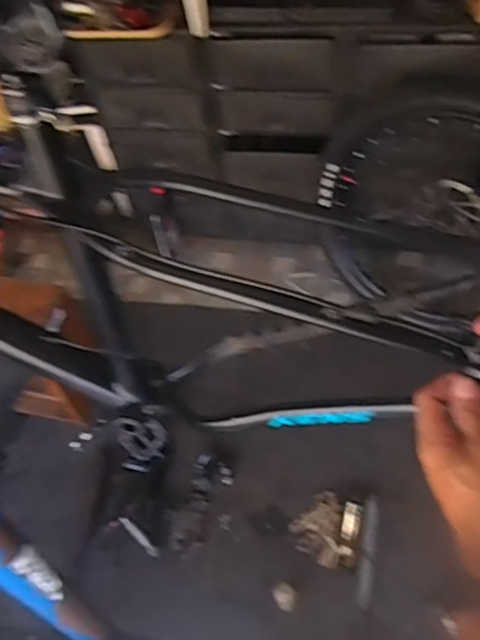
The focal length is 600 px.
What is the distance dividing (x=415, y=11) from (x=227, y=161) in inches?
25.38

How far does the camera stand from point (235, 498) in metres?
1.558

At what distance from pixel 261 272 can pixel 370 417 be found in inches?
55.94

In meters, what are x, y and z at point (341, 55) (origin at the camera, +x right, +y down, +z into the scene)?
(0.248, -0.647, 1.455)

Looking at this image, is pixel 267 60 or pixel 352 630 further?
pixel 267 60

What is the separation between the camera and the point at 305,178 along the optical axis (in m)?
1.763

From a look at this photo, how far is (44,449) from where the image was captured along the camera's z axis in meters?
1.709

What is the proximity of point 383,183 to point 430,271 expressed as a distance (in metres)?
0.291

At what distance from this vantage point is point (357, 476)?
5.164ft

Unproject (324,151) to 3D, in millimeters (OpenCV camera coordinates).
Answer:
(237, -473, 1680)

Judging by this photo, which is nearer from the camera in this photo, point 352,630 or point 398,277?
point 352,630

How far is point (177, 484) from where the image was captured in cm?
156.8

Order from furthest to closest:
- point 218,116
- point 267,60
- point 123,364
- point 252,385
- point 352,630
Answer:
point 252,385, point 218,116, point 267,60, point 352,630, point 123,364

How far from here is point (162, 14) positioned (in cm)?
144.3

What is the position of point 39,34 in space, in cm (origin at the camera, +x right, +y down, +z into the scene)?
(-12.3, -17.6, 36.4)

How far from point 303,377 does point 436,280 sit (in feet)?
1.707

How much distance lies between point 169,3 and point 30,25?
1.209 meters

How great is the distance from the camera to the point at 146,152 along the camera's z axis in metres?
1.818

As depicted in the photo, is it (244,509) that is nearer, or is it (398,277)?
(244,509)

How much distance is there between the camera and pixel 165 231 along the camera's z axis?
2.011 m

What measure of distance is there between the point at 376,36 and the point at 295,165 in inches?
17.09

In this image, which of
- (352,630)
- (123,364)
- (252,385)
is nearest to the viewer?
(123,364)

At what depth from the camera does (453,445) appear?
1.534 feet
